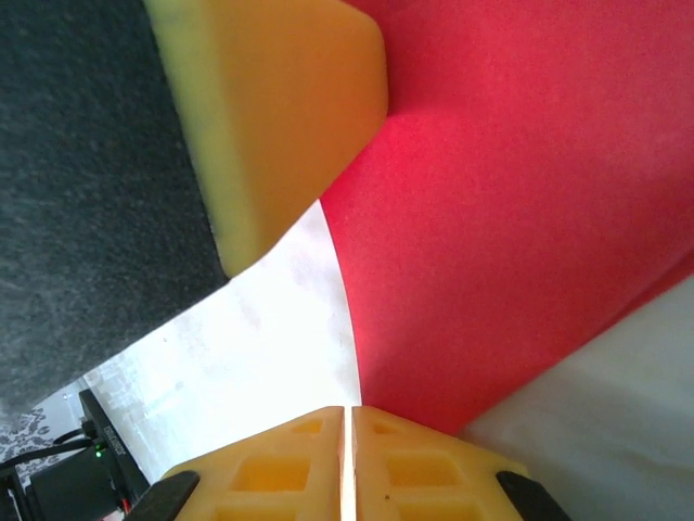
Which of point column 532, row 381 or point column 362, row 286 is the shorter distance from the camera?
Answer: Point column 532, row 381
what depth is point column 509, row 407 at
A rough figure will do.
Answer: 7 cm
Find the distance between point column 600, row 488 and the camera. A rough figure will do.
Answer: 6 cm
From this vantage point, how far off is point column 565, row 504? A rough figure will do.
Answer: 7 cm
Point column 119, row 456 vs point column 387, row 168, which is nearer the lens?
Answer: Point column 387, row 168
